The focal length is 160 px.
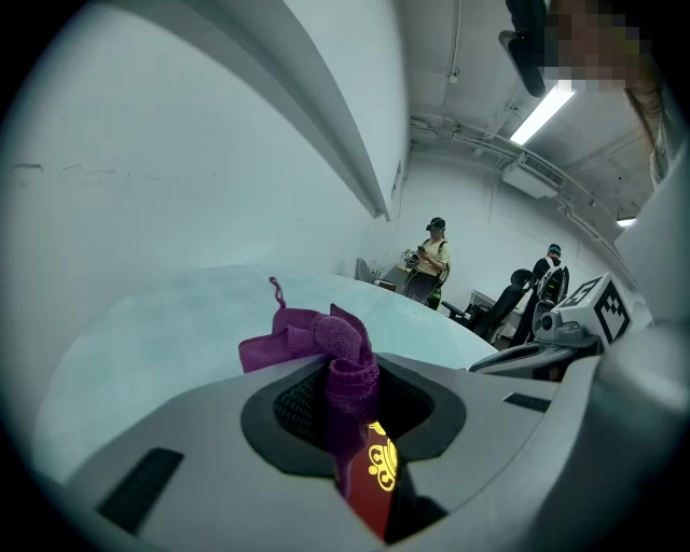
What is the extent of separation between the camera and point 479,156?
6.788 ft

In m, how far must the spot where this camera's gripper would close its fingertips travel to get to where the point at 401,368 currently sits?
0.042

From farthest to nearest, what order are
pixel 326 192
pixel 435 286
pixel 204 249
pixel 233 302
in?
1. pixel 435 286
2. pixel 326 192
3. pixel 204 249
4. pixel 233 302

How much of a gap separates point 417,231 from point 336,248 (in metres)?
1.974

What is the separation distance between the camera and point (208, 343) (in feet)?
0.613

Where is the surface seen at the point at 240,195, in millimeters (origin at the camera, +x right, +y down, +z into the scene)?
(-332, -249, 433)

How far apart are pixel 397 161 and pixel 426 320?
199.5 cm

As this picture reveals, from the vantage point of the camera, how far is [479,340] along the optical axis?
461 millimetres

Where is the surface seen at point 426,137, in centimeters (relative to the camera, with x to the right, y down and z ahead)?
(137.4, -235.2, 212.9)

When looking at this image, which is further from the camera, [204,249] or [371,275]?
[371,275]

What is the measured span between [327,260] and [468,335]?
1.015m

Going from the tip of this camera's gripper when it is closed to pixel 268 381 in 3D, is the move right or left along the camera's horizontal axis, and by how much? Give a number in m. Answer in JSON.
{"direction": "left", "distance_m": 0.044}

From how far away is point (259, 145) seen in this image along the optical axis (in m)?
0.405

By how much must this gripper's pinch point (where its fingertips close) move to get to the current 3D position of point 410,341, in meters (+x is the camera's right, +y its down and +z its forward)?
(0.147, 0.109, 0.254)

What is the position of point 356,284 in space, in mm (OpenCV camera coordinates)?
(46, 44, 727)

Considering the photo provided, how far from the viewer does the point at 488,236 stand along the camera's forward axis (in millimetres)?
2292

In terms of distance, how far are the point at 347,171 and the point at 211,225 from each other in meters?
0.967

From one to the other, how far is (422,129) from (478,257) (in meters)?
2.347

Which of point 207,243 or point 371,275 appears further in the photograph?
point 371,275

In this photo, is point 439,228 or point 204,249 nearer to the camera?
point 204,249

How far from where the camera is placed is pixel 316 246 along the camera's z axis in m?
1.016

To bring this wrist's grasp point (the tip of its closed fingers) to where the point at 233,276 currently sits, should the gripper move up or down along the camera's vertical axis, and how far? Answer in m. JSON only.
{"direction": "up", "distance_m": 0.047}

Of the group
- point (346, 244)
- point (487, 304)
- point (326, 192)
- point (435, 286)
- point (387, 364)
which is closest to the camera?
point (387, 364)

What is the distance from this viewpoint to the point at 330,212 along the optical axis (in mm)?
1033

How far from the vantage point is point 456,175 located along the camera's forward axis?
2349mm

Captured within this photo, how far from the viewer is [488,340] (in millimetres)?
1051

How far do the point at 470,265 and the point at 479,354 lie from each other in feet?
9.110
